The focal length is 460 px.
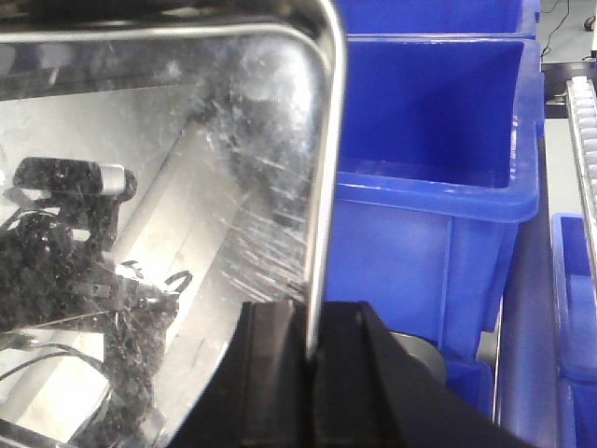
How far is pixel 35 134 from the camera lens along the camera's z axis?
0.20 meters

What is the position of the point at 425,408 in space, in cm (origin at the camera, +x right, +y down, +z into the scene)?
(2.0, 3.1, 7.2)

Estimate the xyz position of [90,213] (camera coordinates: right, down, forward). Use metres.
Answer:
(-0.086, 0.002, 0.191)

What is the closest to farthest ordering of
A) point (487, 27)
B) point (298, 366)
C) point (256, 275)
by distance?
1. point (298, 366)
2. point (256, 275)
3. point (487, 27)

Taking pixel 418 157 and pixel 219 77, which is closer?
pixel 219 77

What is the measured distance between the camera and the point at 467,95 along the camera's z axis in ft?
1.98

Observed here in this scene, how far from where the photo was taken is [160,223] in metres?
0.19

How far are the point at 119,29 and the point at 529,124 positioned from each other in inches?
11.56

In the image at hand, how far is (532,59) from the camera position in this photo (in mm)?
487

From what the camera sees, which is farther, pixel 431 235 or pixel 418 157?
pixel 418 157

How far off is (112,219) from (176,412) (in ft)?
0.27

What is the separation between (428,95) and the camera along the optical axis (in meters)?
0.61

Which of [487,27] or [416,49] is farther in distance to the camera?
[487,27]

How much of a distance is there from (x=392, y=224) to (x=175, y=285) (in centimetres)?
18.0

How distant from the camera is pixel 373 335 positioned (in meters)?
0.10

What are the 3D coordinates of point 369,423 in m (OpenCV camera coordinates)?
(0.012, 0.036, 0.077)

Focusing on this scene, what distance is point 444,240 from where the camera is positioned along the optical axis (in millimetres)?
318

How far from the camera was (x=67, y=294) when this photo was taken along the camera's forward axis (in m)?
0.19

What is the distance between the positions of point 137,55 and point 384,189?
0.17m

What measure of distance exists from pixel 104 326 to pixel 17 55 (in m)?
0.12

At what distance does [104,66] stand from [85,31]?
0.01 meters

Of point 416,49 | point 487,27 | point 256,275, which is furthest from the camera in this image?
point 487,27

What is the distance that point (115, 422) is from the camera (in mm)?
182
